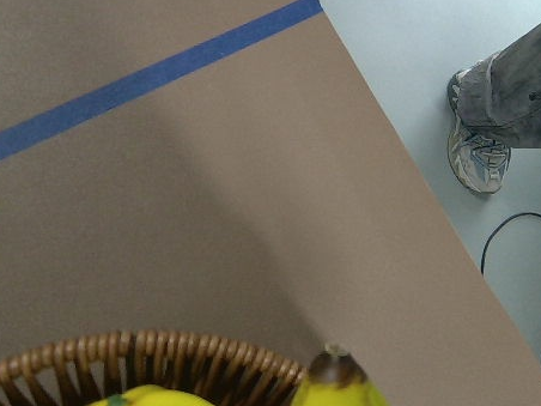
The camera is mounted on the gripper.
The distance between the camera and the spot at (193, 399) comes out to six inches.
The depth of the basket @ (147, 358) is seven inches.
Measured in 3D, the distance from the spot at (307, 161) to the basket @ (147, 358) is four inches.
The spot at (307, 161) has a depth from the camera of ten inches.
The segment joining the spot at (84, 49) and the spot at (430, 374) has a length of eight inches.
